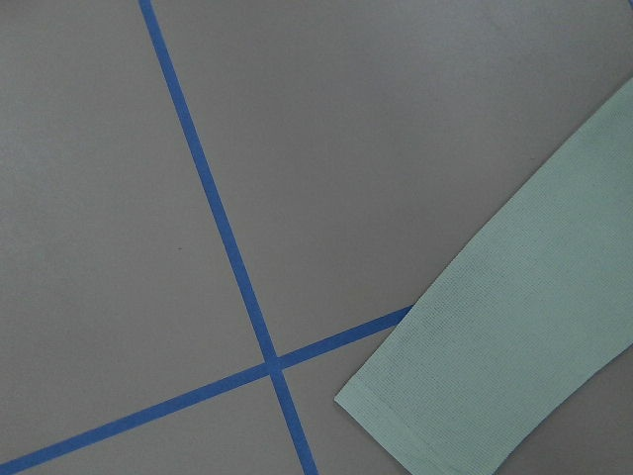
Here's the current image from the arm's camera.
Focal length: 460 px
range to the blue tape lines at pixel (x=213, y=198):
37.4 centimetres
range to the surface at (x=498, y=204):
37.2 centimetres
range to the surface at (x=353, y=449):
34.4 centimetres
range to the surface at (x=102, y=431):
34.7 centimetres
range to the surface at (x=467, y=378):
35.0 centimetres
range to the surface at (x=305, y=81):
39.0 centimetres
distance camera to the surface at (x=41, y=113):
38.8 centimetres
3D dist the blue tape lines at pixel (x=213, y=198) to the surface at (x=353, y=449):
22.3 centimetres
